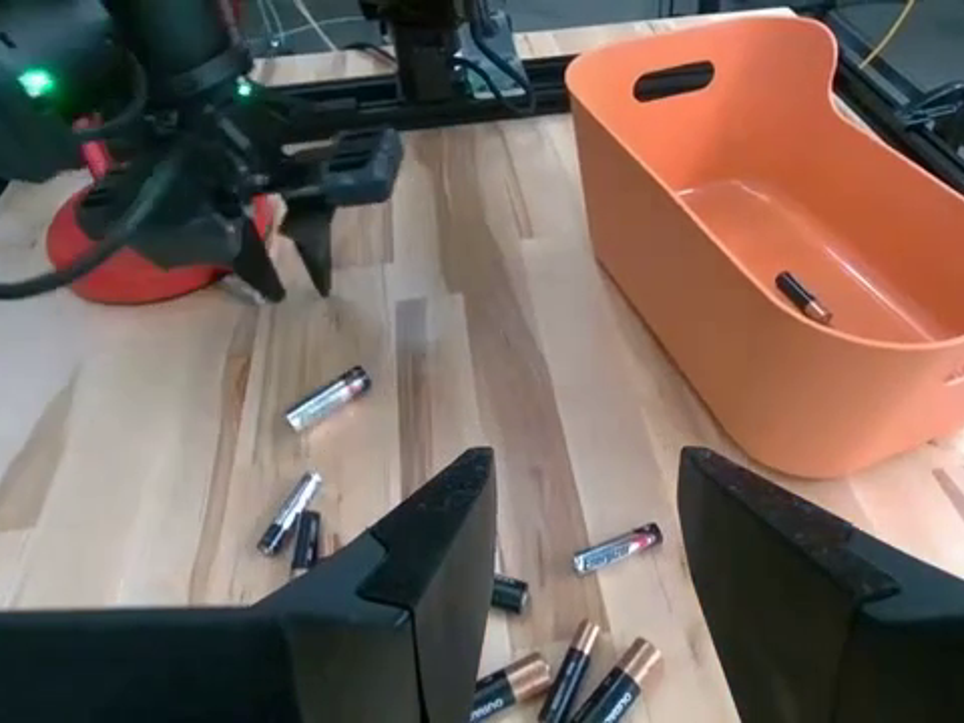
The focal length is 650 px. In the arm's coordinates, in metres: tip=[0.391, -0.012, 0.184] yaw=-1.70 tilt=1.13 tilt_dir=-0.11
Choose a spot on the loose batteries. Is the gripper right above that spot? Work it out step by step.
Loose batteries: at (326, 398)
Where the gripper would land: below the image
Offset right in the image ~ -0.133 m
Offset up in the image ~ 0.173 m
Image right, in the arm's axes = (cos(yaw), sin(yaw)) = (cos(-1.70), sin(-1.70)) = (-0.129, -0.992)
Image up, in the arm's axes = (-sin(yaw), cos(yaw)) = (0.992, -0.129)
Move = offset right * image right + offset up * image up = -0.133 * (-0.129, -0.992) + 0.173 * (0.992, -0.129) = (0.189, 0.110) m
New position = tip + move = (0.391, -0.012) + (0.189, 0.110) = (0.580, 0.098) m
Length of the move = sqrt(0.189**2 + 0.110**2) = 0.219 m
Lined up (within 0.02 m)? 0.219 >= 0.02, so no
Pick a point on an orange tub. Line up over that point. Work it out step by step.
Orange tub: at (844, 262)
Where the gripper would land: below the image
Offset right in the image ~ 0.181 m
Offset up in the image ~ 0.275 m
Image right, in the arm's axes = (cos(yaw), sin(yaw)) = (cos(-1.70), sin(-1.70)) = (-0.129, -0.992)
Image up, in the arm's axes = (-sin(yaw), cos(yaw)) = (0.992, -0.129)
Move = offset right * image right + offset up * image up = 0.181 * (-0.129, -0.992) + 0.275 * (0.992, -0.129) = (0.249, -0.215) m
New position = tip + move = (0.391, -0.012) + (0.249, -0.215) = (0.640, -0.227) m
Length of the move = sqrt(0.249**2 + (-0.215)**2) = 0.329 m
Lined up before moving (within 0.02 m)? 0.329 >= 0.02, so no
